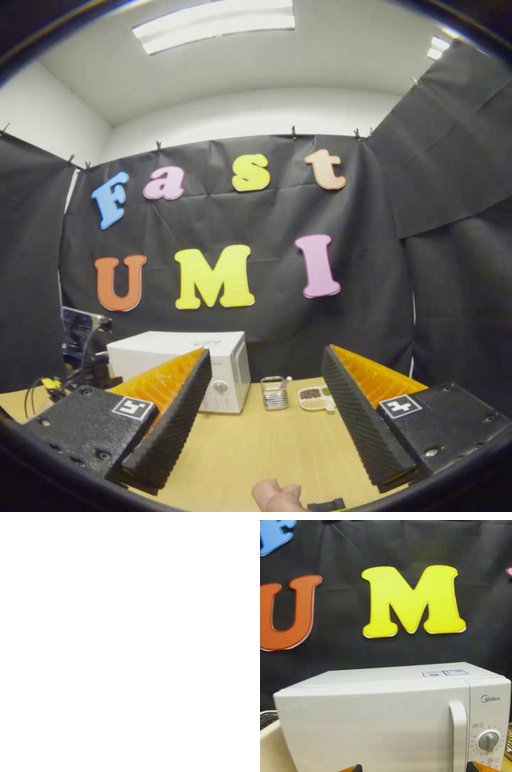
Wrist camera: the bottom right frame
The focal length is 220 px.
### Checking: how far is pixel <314, 668> from my camera right now (cm)? A rough figure will do.
Estimated at 67 cm.

### Checking: how far is the microwave at <392, 732> from my camera right now (cm)? A rough figure will do.
Estimated at 30 cm.

### Checking: how far is the round grey knob at <488, 741> from my camera right now (cm)? A rough figure will do.
Estimated at 28 cm.

### Checking: how far is the tall vertical handle at <458, 742> from my camera right now (cm)? A rough figure will do.
Estimated at 28 cm.

### Checking: how far is pixel <503, 603> from my camera right now (cm)? A rough figure will do.
Estimated at 66 cm.

### Checking: how far is pixel <507, 563> from my camera right now (cm)? A rough figure will do.
Estimated at 69 cm.

